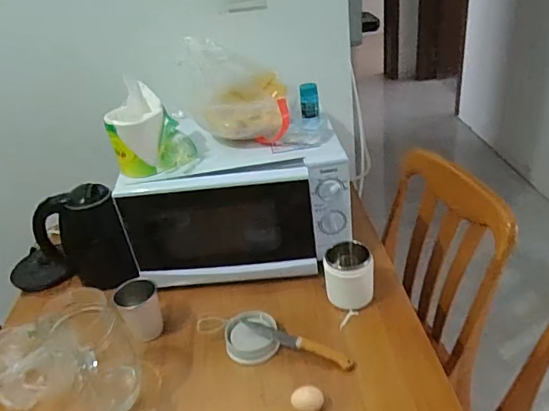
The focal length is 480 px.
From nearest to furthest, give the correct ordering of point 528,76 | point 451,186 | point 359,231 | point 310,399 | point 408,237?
point 310,399, point 359,231, point 451,186, point 408,237, point 528,76

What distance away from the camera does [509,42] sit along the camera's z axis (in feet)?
8.285

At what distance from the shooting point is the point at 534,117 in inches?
96.86

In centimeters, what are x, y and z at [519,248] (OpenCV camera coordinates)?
(115.8, 20.3, 223.9)

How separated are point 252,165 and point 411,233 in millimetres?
595

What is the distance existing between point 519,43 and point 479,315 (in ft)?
6.132

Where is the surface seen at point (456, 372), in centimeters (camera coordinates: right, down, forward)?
(43.2, 39.7, 112.4)

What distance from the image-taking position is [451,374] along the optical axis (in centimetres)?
112.9

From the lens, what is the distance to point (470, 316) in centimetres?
111.8

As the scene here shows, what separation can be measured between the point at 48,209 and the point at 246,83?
47.9 centimetres

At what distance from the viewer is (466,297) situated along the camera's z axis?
1168mm

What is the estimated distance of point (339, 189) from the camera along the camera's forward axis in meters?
0.922

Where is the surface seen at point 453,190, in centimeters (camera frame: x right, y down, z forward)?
(43.4, -3.6, 114.7)

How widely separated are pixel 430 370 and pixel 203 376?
382 millimetres

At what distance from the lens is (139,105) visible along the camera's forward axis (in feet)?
3.122

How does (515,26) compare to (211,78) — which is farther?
(515,26)

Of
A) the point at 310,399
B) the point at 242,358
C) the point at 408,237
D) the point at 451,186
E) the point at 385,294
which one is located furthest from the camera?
the point at 408,237

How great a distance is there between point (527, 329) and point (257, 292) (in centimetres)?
110.9

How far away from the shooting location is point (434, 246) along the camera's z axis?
125.5cm

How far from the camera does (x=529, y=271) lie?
2173mm

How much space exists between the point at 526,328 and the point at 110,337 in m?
1.422

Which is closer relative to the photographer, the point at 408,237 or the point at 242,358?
the point at 242,358

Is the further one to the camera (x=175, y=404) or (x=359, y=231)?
(x=359, y=231)
